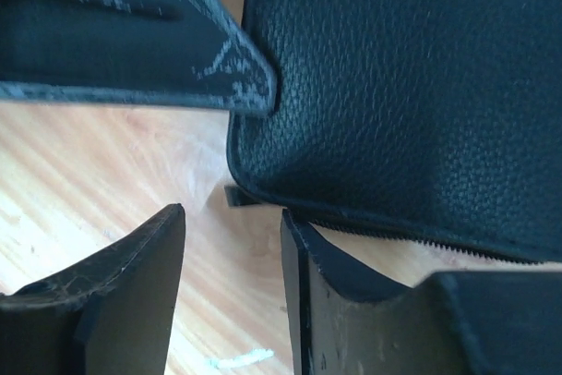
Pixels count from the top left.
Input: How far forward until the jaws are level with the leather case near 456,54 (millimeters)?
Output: 14mm
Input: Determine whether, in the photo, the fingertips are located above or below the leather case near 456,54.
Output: below
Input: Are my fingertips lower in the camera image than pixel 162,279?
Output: no
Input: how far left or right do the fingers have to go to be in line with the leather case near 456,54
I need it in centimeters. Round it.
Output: right by 7cm
